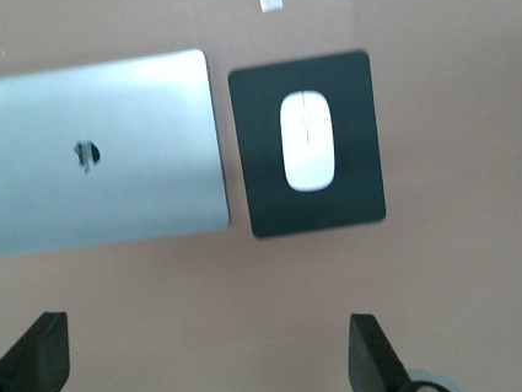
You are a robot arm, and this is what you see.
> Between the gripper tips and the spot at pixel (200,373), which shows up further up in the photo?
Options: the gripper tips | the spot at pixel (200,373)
the gripper tips
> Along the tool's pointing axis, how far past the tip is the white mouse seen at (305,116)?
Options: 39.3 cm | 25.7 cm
39.3 cm
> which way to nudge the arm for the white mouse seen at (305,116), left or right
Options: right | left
right
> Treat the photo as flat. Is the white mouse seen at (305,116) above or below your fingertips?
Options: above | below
above
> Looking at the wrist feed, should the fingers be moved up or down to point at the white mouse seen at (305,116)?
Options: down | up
up
